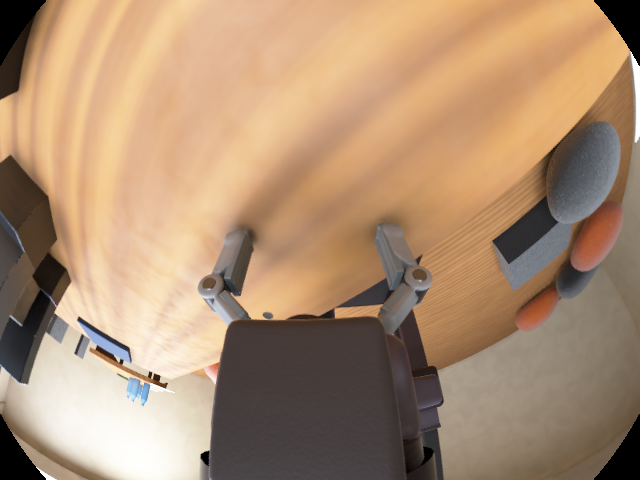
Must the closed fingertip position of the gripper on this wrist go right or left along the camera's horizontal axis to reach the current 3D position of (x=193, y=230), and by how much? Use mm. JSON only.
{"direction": "left", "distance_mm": 73}

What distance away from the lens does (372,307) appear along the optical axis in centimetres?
159.2

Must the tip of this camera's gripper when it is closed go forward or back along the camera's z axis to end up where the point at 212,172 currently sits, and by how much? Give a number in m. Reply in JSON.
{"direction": "back", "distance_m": 0.026}

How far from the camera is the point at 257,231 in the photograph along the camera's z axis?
0.12m

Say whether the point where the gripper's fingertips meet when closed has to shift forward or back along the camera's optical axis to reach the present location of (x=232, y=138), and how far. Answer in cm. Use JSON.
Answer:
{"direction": "back", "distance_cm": 3.6}

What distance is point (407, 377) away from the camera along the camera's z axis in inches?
1.86

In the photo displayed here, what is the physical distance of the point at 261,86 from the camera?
0.07 m

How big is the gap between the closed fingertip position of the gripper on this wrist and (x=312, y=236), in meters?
0.003

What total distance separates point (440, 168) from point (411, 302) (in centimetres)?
6.7

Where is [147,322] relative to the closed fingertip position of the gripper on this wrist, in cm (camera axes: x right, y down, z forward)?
(-22.9, 11.4, 9.7)

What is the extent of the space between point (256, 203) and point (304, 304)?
0.10 meters

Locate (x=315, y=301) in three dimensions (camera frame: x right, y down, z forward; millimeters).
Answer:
(-4, 48, 168)

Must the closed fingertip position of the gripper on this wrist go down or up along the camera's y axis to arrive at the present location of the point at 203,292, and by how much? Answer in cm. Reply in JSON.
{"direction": "down", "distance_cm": 2.5}

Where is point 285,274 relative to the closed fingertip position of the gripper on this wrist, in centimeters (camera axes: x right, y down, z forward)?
(-1.9, 2.5, 2.5)

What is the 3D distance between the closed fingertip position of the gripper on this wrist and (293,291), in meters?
0.06

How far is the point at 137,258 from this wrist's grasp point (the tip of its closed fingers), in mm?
145

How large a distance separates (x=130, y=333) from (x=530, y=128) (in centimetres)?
55.3

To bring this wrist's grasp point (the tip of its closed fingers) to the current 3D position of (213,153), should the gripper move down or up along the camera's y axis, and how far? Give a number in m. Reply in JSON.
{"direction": "up", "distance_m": 0.038}

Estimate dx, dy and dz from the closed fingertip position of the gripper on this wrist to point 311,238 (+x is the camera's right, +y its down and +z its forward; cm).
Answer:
(-0.1, 0.1, 0.4)

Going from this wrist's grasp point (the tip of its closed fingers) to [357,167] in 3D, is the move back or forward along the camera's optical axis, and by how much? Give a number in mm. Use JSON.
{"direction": "back", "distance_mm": 24}
